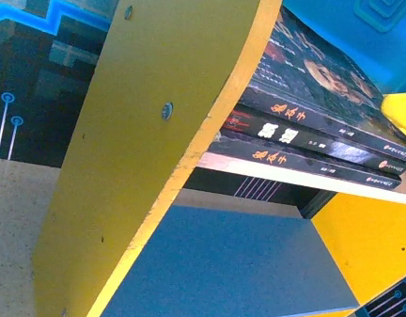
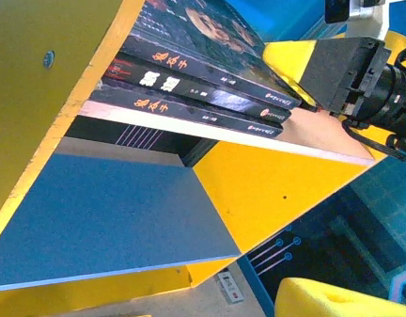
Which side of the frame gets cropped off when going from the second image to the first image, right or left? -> right
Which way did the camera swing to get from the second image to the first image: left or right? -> left
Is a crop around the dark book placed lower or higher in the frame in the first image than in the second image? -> lower
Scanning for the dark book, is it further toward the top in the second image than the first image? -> yes
